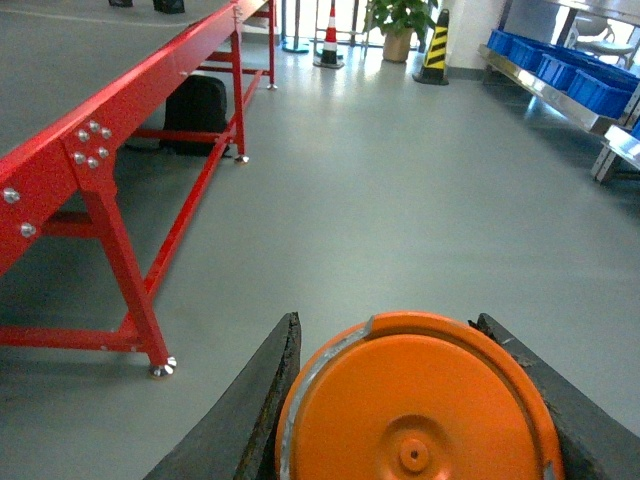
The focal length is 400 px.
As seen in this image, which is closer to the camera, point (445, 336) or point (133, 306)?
point (445, 336)

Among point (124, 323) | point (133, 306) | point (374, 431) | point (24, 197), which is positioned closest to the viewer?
point (374, 431)

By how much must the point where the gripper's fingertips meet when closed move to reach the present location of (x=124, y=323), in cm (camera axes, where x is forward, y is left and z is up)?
(105.0, 58.8, -19.5)

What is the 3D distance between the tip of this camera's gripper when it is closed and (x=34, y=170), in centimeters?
64.4

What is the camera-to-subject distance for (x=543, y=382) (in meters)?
0.075

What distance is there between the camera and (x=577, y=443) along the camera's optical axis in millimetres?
61

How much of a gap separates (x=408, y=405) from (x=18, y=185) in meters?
0.641

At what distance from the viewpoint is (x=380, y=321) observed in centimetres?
7.2

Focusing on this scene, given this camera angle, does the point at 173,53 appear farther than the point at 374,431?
Yes

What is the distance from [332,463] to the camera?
0.064m

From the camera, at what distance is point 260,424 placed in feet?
0.218

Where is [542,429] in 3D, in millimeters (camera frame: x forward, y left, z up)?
(63, -35, -29)

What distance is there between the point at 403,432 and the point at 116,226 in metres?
0.872

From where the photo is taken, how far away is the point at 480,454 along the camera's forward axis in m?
0.064

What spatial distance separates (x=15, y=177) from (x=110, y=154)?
250 millimetres

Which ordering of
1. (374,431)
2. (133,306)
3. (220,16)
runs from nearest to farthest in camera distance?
(374,431), (133,306), (220,16)

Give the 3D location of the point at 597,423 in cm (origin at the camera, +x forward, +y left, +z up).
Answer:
(6.8, -4.7, -3.0)

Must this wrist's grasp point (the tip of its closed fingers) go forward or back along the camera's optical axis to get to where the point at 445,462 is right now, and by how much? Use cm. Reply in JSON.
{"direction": "back", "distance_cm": 3.7}

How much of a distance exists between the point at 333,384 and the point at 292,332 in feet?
0.085

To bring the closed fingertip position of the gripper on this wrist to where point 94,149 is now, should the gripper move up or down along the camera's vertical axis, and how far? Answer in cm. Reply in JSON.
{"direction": "up", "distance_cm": 19.9}

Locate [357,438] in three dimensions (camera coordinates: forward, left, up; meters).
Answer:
(0.064, -0.005, -0.031)

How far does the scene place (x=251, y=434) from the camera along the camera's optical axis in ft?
0.205

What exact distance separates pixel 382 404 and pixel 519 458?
0.022 m

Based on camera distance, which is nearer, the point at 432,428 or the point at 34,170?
the point at 432,428

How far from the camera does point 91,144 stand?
0.705m

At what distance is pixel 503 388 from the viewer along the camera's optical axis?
0.220 ft
